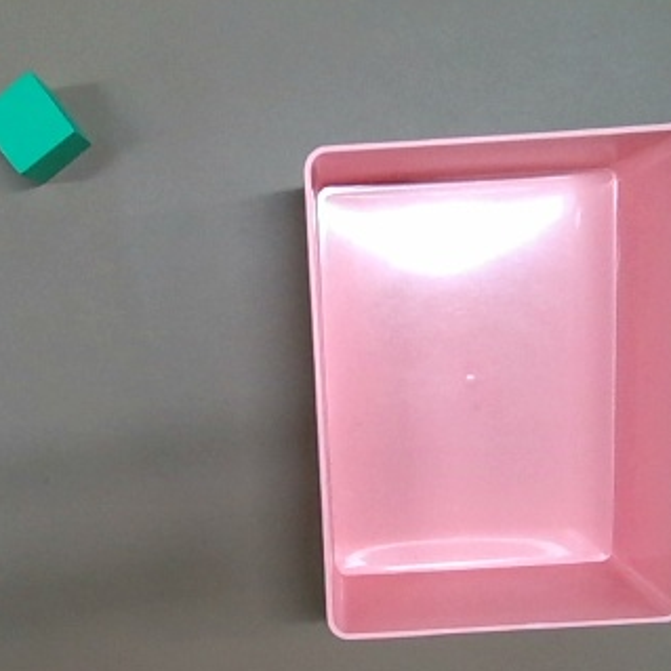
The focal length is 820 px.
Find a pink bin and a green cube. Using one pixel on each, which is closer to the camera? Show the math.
Pink bin: at (505, 278), depth ≈ 60.1 cm
Green cube: at (24, 120), depth ≈ 54.1 cm
Comparison: 54.1 < 60.1
Answer: green cube
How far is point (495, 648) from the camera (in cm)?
65.9
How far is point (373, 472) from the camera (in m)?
0.63
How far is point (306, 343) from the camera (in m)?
0.61
